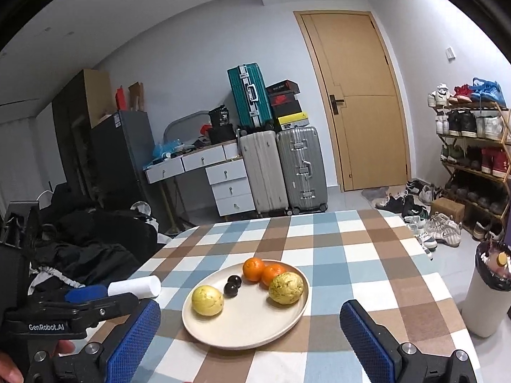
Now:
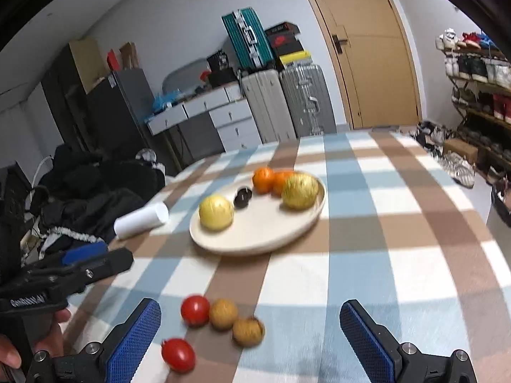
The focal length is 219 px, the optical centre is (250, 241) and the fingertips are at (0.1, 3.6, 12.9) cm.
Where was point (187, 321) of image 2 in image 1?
out of view
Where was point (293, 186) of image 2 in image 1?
[280, 285]
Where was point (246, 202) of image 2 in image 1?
[235, 291]
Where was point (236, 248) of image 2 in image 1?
[224, 344]
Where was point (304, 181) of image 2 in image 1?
[290, 282]
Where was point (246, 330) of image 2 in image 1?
out of view
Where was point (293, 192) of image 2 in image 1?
[279, 292]
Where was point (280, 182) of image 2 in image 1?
[268, 275]
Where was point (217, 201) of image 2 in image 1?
[209, 292]
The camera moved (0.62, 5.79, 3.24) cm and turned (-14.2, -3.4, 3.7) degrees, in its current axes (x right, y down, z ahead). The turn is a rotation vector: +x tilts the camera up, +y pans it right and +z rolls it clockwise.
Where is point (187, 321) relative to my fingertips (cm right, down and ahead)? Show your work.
Same point in image 1: out of view, so can't triangulate
Estimated depth: about 20.1 cm
Right of the camera: about -6.3 cm
Down from the camera: about 7.9 cm
From the fingertips = (right, down, depth) - fingertips = (-6.3, 7.9, 20.1) - (0.1, 3.6, 12.9) = (-6.4, 4.3, 7.2) cm
Between the fingers? no
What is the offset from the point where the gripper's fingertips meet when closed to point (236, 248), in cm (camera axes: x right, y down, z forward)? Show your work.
Same point in image 1: (224, 344)
Lens distortion: too large to triangulate
Estimated depth: about 24.9 cm
Right of the camera = (x - centre x) * depth / focal length = (236 - 250) * 24.9 / 219 = -1.6 cm
Down from the camera = (y - centre y) * depth / focal length = (248 - 241) * 24.9 / 219 = 0.8 cm
From the fingertips = (right, down, depth) - fingertips = (-1.6, 0.8, 24.9) - (0.1, 3.6, 12.9) = (-1.7, -2.8, 12.0) cm
Between the fingers? no
